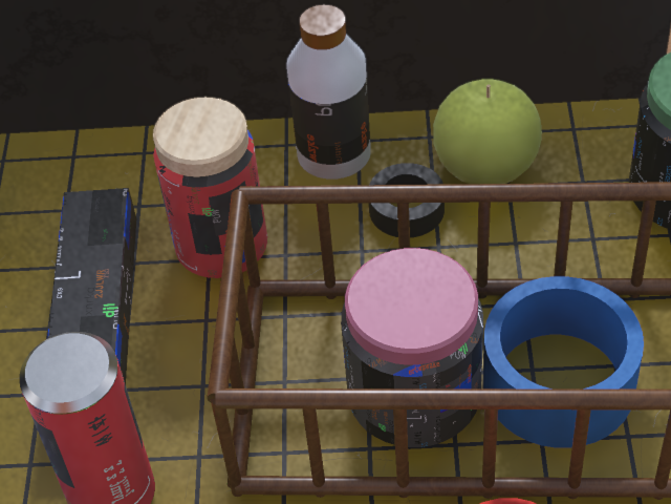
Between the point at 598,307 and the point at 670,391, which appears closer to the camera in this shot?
the point at 670,391

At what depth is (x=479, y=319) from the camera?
81.4 cm

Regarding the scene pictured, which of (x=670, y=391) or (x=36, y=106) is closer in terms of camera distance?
(x=670, y=391)

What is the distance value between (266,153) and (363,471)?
0.278 m

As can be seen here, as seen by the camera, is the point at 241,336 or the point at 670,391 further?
the point at 241,336

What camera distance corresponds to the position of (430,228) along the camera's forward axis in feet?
3.169

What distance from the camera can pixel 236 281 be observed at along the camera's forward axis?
81.7 centimetres

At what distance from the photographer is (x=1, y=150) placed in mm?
1044

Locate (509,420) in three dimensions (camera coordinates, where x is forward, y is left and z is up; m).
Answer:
(0.855, -0.106, -0.103)

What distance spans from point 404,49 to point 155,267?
0.565 m

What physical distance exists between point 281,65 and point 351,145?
0.495 m

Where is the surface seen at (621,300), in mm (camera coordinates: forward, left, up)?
(860, -175, -30)

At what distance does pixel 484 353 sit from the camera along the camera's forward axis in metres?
0.851

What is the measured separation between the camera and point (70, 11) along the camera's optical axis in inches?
55.09

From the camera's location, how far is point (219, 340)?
78.8cm

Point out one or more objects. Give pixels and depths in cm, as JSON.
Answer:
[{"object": "bottle", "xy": [328, 97], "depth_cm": 94.3}]

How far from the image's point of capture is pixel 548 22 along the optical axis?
1.422 metres

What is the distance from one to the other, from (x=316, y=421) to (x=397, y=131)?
1.038ft
